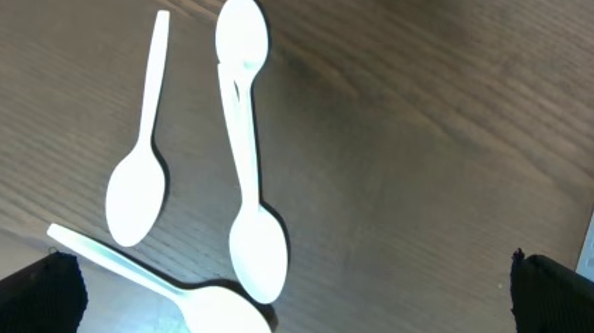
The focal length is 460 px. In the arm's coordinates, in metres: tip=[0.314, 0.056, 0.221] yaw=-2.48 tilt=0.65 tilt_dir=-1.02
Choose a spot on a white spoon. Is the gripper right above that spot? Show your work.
White spoon: pixel (224, 320)
Spot straight below the gripper: (263, 226)
Error right in the image ≈ -0.025 m
Error up in the image ≈ -0.063 m
Image right, in the arm's axes = (cos(yaw), sin(yaw)) = (cos(-2.48), sin(-2.48)) = (-0.789, -0.614)
Image up, in the arm's axes = (-sin(yaw), cos(yaw)) = (0.614, -0.789)
Move = error right × image right + error up × image up = -0.025 × (-0.789, -0.614) + (-0.063) × (0.614, -0.789) = (-0.019, 0.065) m
New position = tip + move = (0.314, 0.056) + (-0.019, 0.065) = (0.295, 0.121) m
Distance to move = √((-0.019)² + 0.065²) = 0.068 m
Lined up (within 0.02 m)? 0.068 ≥ 0.02, so no
